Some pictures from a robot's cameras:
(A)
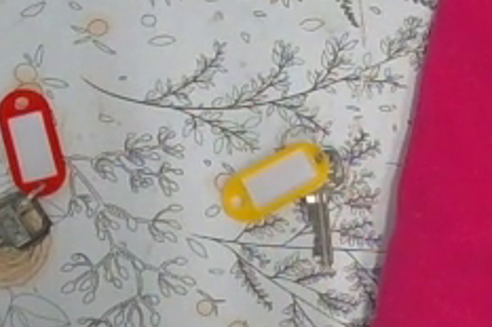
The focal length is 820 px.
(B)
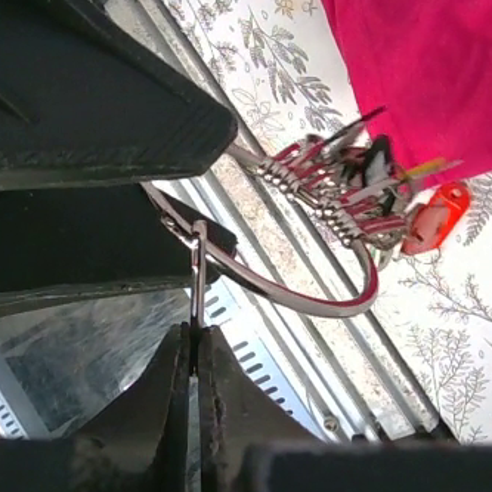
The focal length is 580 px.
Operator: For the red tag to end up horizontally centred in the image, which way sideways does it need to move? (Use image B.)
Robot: Left.
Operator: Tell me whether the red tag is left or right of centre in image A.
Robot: Left.
